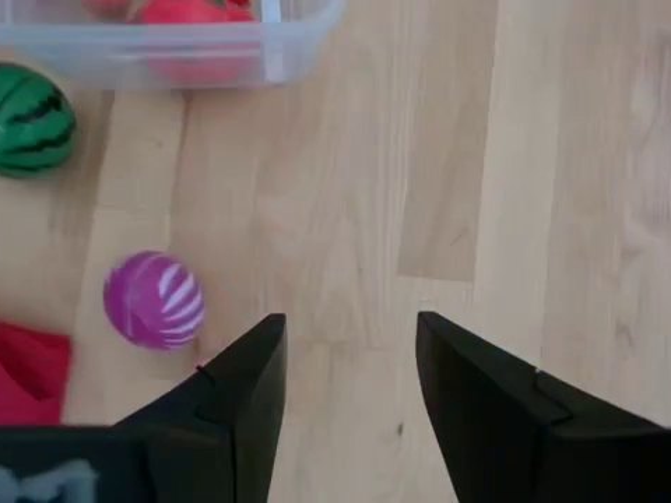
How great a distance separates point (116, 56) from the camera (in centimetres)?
21.2

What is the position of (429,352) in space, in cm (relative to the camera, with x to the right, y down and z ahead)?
(2.0, 2.1, 9.7)

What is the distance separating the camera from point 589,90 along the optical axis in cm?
30.5

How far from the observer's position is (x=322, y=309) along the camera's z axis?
0.27 metres

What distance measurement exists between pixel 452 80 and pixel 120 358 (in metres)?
0.27

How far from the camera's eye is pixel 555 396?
0.07m

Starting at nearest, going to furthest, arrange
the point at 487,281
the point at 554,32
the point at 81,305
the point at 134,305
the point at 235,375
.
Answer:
the point at 235,375, the point at 134,305, the point at 81,305, the point at 487,281, the point at 554,32

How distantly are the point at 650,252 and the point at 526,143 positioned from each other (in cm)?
10.5

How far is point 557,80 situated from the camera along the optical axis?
0.997ft

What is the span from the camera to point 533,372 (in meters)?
0.07

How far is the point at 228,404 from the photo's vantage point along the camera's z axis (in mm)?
62

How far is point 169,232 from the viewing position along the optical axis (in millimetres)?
267

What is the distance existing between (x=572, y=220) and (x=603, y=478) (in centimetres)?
27.7

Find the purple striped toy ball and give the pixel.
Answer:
(154, 299)

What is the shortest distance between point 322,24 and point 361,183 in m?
0.11

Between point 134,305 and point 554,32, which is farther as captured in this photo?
point 554,32

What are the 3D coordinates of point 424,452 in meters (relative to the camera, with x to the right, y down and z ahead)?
(0.053, 0.120, 0.273)

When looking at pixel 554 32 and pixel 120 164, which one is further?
pixel 554 32
